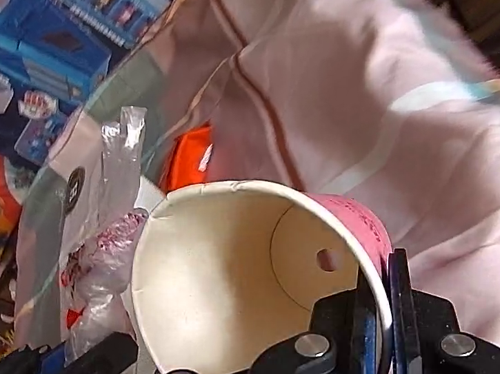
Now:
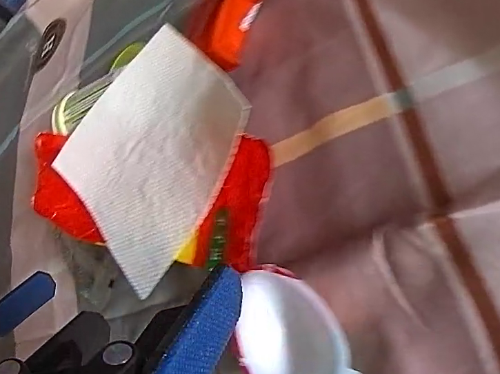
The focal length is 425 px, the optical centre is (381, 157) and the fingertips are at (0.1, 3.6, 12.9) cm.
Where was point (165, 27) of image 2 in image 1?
[143, 175]
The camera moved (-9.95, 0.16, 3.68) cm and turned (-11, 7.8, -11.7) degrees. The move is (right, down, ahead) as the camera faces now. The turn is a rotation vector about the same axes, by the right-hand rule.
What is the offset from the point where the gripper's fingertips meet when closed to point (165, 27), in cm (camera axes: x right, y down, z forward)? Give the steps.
In image 1: (143, 175)
Lens distortion: too large to triangulate
Depth: about 26.4 cm
Right of the camera: about -15.3 cm
Down from the camera: about -9.3 cm
Offset = (right, down, depth) - fingertips = (-15.3, -9.3, 26.4) - (0.1, 3.6, 12.9) = (-15.4, -12.9, 13.5) cm
If I closed now, would that point be between the fingertips? no
